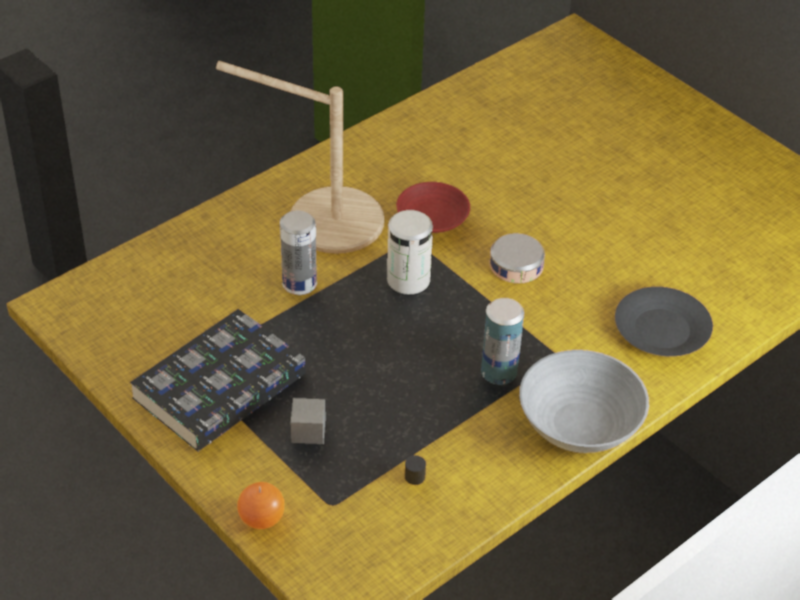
Quick check: how far is the can at column 409, row 252 from the spot at column 337, row 196? Use m. Answer: 0.20 m.
Quick check: how far is the cap at column 415, row 470 from the spot at column 333, row 245? Use m. Answer: 0.48 m.
Quick check: how far is the spot at column 305, row 284 from the spot at column 586, row 344? Use m. Answer: 0.44 m.
Quick check: how far is the spot at column 519, row 249 from the spot at column 197, row 421? Use m. Answer: 0.60 m.
Pick the farther one: the cap at column 415, row 470 or the spot at column 337, row 196. Answer: The spot at column 337, row 196.
